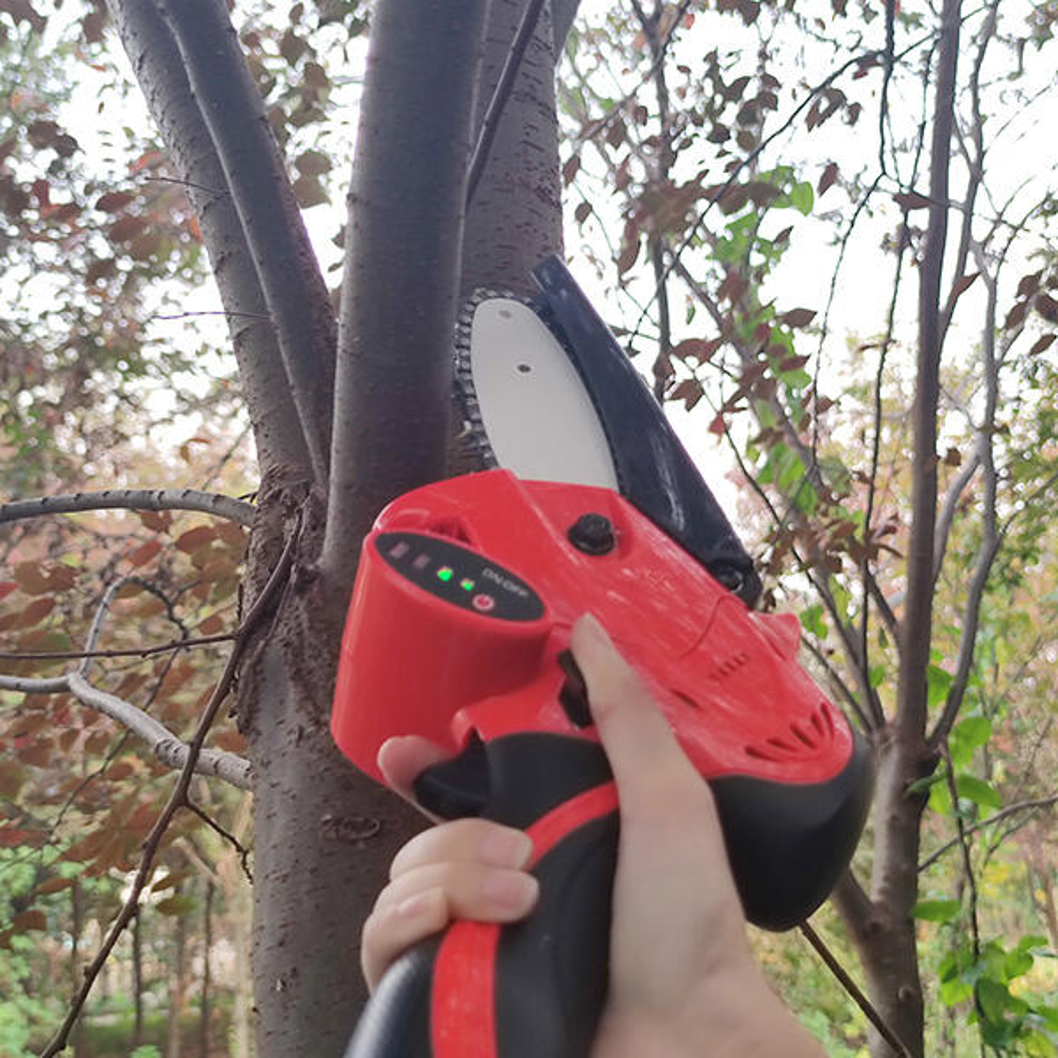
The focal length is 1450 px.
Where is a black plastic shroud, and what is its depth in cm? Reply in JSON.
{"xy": [653, 438], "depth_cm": 49.5}
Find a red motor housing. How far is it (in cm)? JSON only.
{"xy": [515, 665], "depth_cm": 41.4}
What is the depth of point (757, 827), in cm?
40.3
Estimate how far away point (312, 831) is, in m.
0.481
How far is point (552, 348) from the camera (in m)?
0.517
